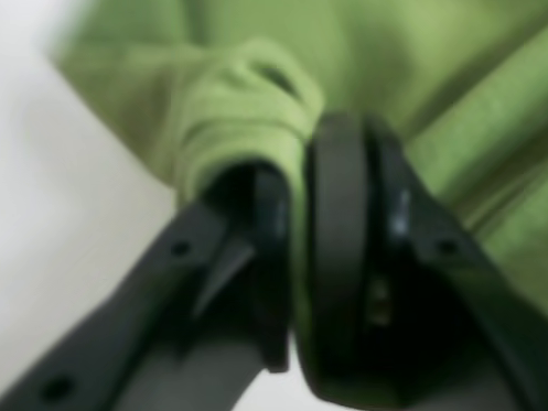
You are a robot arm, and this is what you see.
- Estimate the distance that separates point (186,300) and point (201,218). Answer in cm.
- 1.9 centimetres
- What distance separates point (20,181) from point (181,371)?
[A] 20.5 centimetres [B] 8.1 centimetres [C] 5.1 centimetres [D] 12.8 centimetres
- A
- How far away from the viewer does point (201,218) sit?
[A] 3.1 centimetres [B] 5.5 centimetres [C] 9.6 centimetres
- C
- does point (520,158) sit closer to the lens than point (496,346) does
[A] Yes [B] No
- B
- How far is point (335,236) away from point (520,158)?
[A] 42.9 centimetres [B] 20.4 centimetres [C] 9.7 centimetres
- C
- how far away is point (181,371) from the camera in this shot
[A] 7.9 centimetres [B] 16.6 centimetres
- A
